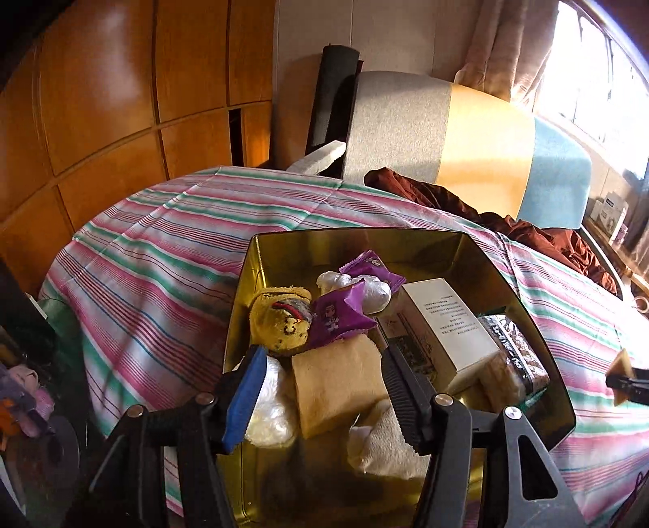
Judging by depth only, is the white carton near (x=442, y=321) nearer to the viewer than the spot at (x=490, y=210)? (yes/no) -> Yes.
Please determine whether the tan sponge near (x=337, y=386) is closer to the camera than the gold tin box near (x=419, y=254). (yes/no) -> Yes.
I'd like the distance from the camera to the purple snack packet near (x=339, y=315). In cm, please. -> 18.4
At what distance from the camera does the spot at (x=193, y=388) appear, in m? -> 0.182
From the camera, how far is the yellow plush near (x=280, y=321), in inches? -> 7.2
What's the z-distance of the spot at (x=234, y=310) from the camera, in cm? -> 18.9
